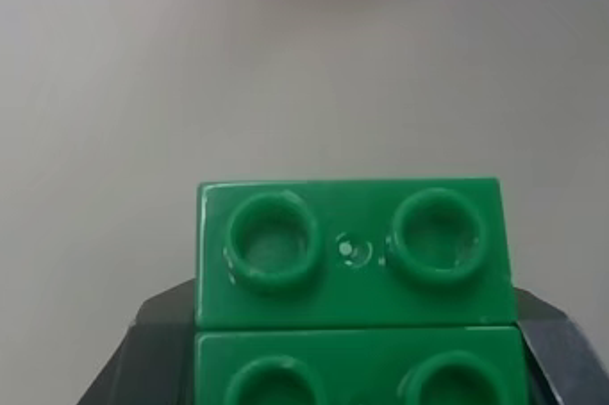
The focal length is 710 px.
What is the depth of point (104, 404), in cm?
6.8
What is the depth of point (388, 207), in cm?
7.6
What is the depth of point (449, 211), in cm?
7.7
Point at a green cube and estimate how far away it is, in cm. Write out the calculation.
Location: (386, 252)
Edge pixels: (198, 256), (507, 251)
Size in pixels = √((507 - 198)² + (256 - 251)²) = 309 px
True size ≈ 3.4 cm
Depth = focal length × true size / size in pixels = 710 × 3.4 / 309 = 7.8 cm
